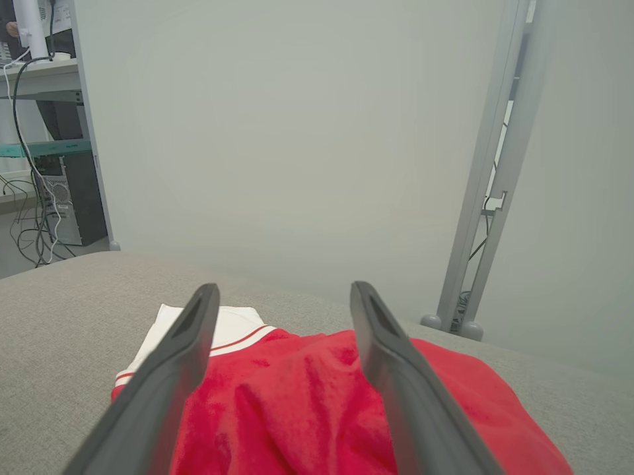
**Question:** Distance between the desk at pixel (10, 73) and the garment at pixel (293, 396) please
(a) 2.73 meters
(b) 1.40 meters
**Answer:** b

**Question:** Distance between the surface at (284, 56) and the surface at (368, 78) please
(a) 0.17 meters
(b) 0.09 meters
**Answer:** a

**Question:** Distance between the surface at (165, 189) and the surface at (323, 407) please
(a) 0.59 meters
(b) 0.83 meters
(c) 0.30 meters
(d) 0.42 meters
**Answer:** b

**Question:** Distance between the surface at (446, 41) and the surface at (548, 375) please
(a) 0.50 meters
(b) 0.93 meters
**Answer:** a

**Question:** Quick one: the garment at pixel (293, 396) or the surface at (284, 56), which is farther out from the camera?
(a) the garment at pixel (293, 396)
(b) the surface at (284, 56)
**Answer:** b

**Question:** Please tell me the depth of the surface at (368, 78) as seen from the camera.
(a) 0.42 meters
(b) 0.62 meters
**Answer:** b

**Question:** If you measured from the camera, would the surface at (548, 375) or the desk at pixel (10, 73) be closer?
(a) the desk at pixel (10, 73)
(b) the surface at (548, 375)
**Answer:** b

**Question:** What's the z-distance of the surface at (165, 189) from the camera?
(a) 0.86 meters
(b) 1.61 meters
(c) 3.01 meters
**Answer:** a

